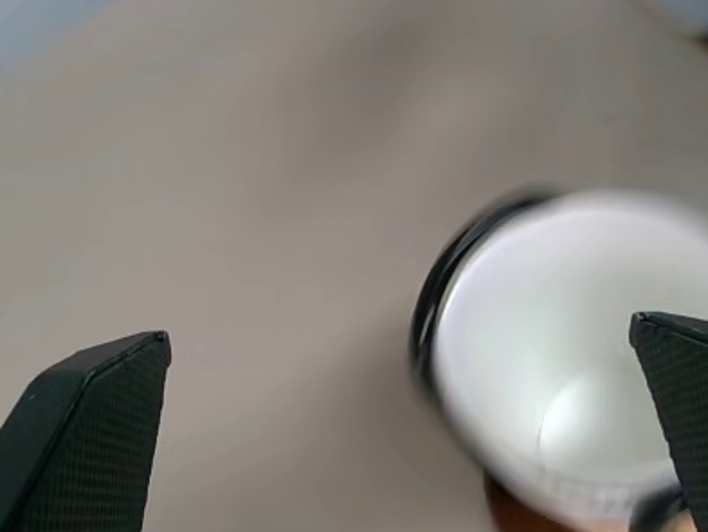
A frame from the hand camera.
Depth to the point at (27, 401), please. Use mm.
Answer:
Close to 74 mm.
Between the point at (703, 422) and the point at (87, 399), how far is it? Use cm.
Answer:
roughly 7.3 cm
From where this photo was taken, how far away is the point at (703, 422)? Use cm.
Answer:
Roughly 8.9 cm.
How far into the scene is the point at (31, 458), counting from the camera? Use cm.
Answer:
Roughly 6.4 cm from the viewpoint.
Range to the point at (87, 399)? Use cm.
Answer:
It's 7.4 cm away.
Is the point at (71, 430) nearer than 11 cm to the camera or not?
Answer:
yes
